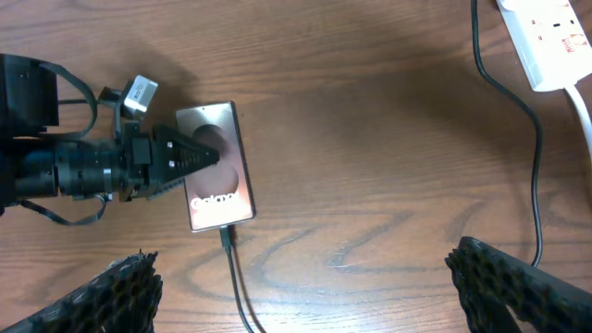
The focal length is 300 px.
[INFO] the phone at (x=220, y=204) approach depth from the jaw tips: 9.9 inches.
[INFO] the narrow white plastic power strip at (x=548, y=33) camera depth: 13.8 inches.
[INFO] wrist-cam TCP alignment to the narrow white plastic power strip at (x=548, y=33): Right 11.7 inches, up 2.6 inches.
